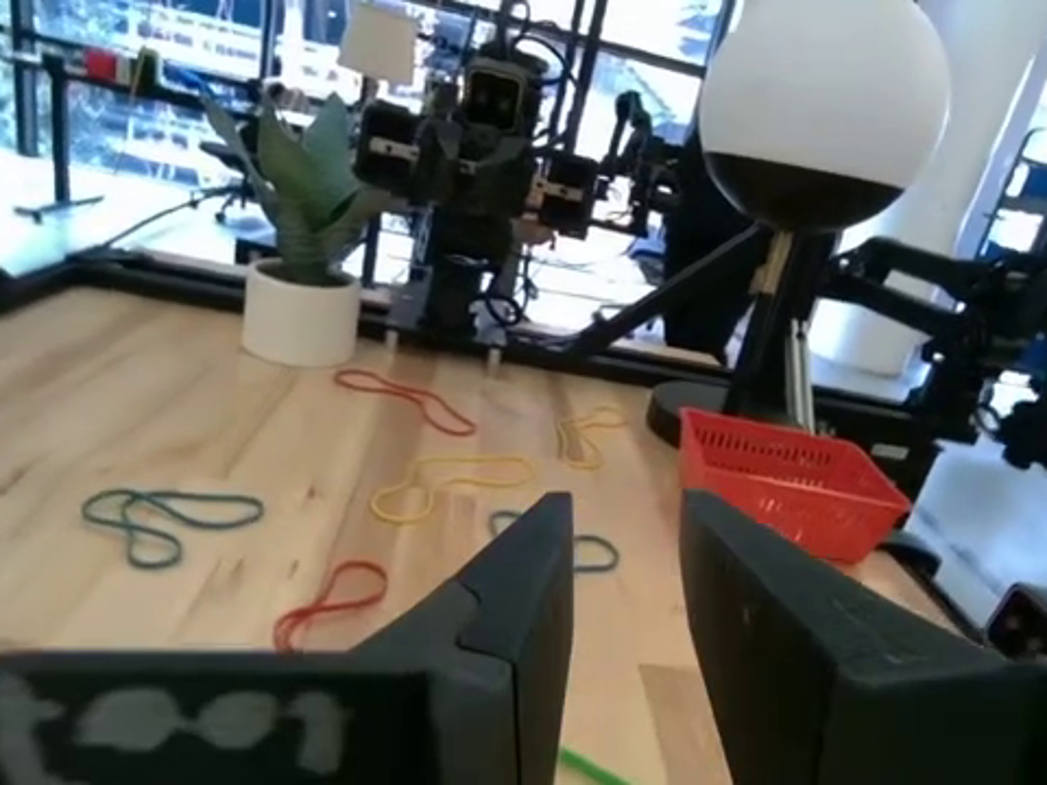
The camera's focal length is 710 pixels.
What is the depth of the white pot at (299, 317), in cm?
60.1
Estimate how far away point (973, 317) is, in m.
0.813
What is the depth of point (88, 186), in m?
3.483
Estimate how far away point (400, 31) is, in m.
2.360
